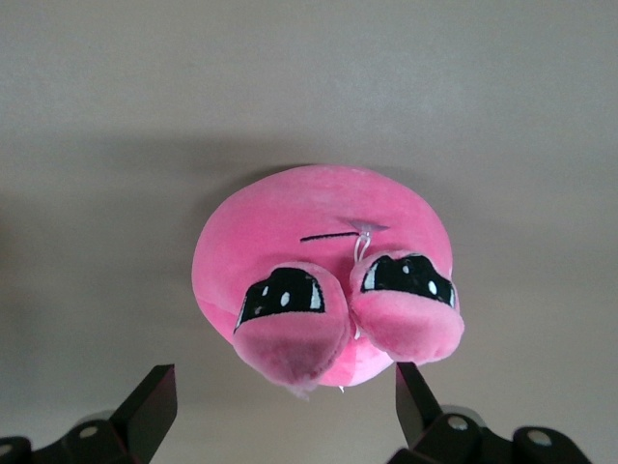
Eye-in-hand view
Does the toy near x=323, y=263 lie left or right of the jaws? right
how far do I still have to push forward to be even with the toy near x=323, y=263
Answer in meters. around 0.047 m
